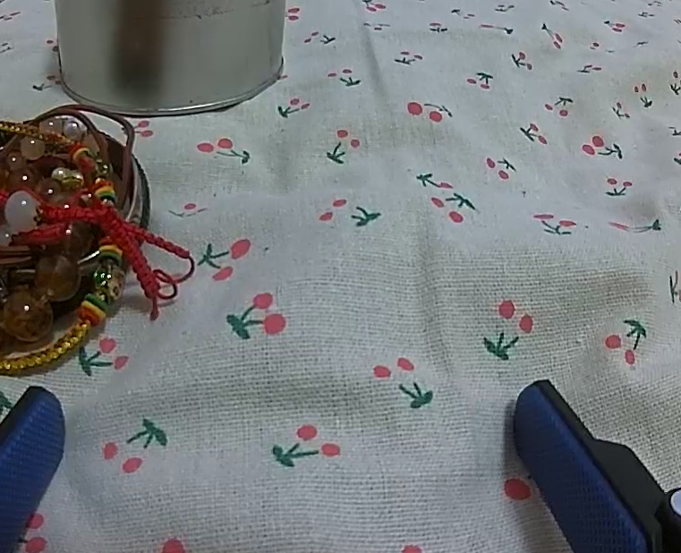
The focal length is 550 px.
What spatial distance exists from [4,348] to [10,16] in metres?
0.232

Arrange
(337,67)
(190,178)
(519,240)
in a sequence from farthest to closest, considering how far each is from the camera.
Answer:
1. (337,67)
2. (190,178)
3. (519,240)

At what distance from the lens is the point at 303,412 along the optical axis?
0.102 metres

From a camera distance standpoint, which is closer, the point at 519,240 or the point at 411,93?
the point at 519,240

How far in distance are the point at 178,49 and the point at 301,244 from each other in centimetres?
9.7

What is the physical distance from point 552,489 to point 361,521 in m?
0.035

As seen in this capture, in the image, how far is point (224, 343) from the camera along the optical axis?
112 mm

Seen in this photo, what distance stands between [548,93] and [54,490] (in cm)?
24.0

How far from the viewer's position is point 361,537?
3.41 inches

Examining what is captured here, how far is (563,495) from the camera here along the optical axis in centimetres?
8.5

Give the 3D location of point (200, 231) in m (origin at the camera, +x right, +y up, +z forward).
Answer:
(-0.039, 0.013, 0.151)

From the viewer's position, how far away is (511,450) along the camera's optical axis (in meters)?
0.103

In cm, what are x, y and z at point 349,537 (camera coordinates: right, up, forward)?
(0.2, -4.4, 8.6)

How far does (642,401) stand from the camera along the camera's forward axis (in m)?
0.108

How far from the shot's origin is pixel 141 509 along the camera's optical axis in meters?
0.087

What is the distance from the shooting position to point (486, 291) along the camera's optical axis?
125 millimetres

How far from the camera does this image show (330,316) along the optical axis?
0.380 ft

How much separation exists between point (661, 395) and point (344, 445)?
0.239 feet

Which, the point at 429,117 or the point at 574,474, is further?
the point at 429,117

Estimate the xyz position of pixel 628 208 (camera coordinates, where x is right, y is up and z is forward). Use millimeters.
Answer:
(99, 21, 168)

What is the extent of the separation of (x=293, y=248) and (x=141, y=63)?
0.101 meters

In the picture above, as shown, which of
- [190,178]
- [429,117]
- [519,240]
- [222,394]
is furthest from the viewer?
[429,117]

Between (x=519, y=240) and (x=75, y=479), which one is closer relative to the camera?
(x=75, y=479)
